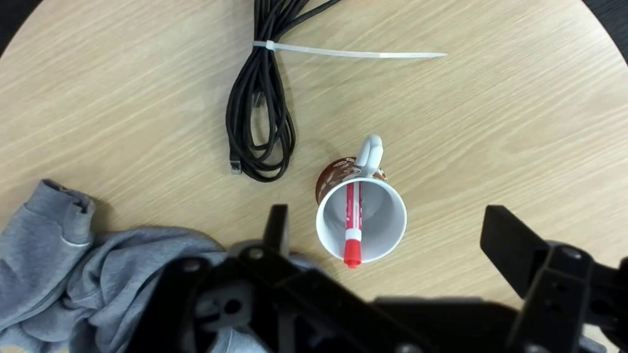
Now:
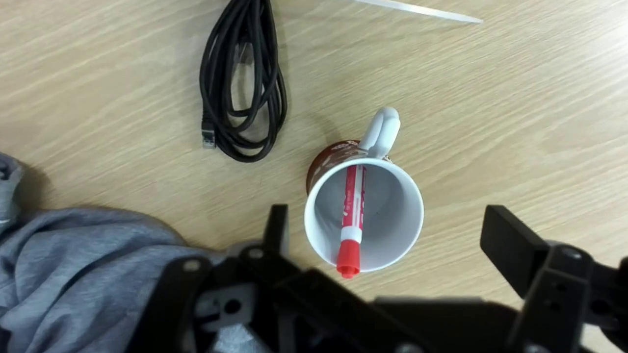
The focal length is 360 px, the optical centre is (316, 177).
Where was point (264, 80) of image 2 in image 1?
[276, 121]
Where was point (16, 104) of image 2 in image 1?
[83, 152]
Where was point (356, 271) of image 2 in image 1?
[358, 263]
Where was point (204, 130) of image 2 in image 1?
[232, 161]
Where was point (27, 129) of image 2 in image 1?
[93, 170]
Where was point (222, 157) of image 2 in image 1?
[246, 179]
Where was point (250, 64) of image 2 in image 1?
[264, 107]
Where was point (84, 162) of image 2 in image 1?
[139, 192]
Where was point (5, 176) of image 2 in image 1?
[83, 210]
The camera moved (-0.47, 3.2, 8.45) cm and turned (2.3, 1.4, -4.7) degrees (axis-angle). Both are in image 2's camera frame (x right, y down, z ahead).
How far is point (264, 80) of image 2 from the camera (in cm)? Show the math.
In image 1: (276, 121)
Lens distortion: small
With the camera's turn undone = (276, 121) rotated by (-2.3, -1.4, 4.7) degrees = (271, 132)
Parallax in y = 132 - 80 = 52 px
Pixels from centre = 132 - 177 = -45 px
Depth = (focal length * move down - pixels from centre * move ahead) / parallax = (360 * 3.2 - (-45) * 8.45) / 52 = (1152 - (-380.25)) / 52 = 1532.25 / 52 = 29.5 cm
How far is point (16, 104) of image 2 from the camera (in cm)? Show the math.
In image 1: (83, 152)
Lens distortion: small
With the camera's turn undone = (83, 152) rotated by (-2.3, -1.4, 4.7) degrees = (73, 147)
Parallax in x = 73 - 16 = 57 px
Pixels from centre = 73 - 316 = -243 px
Depth = (focal length * move right - pixels from centre * move ahead) / parallax = (360 * (-0.47) - (-243) * 8.45) / 57 = (-169.2 - (-2053.35)) / 57 = 1884.15 / 57 = 33.1 cm
